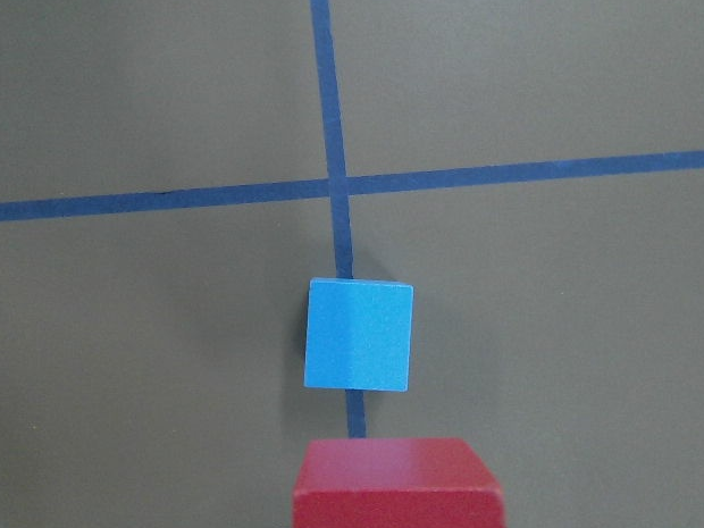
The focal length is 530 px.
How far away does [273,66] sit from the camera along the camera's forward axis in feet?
0.94

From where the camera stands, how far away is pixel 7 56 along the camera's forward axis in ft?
0.93

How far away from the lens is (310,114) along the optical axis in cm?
28.9

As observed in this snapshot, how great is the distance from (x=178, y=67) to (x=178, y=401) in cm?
18.2

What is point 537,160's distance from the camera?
0.964ft

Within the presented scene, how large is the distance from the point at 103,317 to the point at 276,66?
6.52 inches

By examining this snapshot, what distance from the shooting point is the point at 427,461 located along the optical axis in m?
0.14

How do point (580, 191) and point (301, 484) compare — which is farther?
point (580, 191)

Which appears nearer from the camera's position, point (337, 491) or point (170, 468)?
point (337, 491)

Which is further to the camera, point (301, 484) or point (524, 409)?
point (524, 409)

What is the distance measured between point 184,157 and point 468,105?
158 mm

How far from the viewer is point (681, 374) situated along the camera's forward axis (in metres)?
0.30

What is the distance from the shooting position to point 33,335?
0.937 feet

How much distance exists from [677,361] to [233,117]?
11.20 inches

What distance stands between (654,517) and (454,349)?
0.15 metres

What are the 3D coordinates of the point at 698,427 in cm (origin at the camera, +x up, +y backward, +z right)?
(-9.4, -29.9, 19.9)

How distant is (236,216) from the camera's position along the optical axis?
0.946 feet

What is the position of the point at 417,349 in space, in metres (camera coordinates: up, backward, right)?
(-0.048, -0.293, 0.036)

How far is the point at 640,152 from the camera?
0.30 m

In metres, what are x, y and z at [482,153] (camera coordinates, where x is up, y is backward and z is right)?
(0.061, -0.293, 0.072)

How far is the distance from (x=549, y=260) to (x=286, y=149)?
0.16 m
